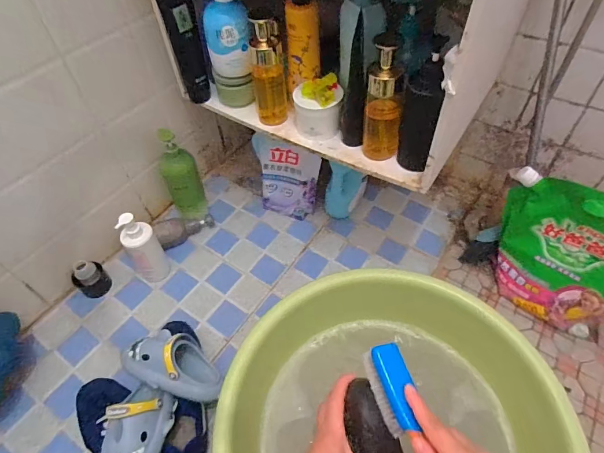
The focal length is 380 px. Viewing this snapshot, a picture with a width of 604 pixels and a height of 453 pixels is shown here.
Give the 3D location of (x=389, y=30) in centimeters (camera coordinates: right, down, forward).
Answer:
(13.9, -31.0, 59.7)

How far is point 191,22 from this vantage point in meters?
0.69

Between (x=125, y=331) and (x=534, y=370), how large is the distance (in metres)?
0.78

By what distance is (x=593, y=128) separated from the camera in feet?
2.73

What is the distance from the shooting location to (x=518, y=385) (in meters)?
0.49

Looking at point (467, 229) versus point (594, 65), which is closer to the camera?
point (594, 65)

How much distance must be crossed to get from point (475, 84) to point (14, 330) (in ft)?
3.52

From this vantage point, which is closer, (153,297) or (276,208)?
(153,297)

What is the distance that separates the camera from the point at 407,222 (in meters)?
1.03

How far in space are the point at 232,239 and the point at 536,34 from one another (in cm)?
82.4

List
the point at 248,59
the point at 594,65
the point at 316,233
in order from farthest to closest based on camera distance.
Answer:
the point at 316,233
the point at 594,65
the point at 248,59

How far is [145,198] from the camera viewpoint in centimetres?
97.7

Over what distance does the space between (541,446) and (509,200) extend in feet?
1.59

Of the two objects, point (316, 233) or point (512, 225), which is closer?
point (512, 225)

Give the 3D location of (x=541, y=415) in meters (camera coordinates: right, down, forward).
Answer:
(0.296, 0.233, 0.466)

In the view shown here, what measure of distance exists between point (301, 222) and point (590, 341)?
2.334 feet

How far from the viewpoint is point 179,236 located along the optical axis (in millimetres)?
961

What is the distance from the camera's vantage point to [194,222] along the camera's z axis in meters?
0.98

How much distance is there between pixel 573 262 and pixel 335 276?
0.50 m

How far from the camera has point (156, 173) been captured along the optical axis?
0.97 metres

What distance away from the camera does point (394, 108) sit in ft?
1.98

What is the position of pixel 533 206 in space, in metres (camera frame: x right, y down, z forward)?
(0.468, -0.040, 0.762)

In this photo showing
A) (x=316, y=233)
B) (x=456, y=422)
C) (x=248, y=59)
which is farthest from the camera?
(x=316, y=233)
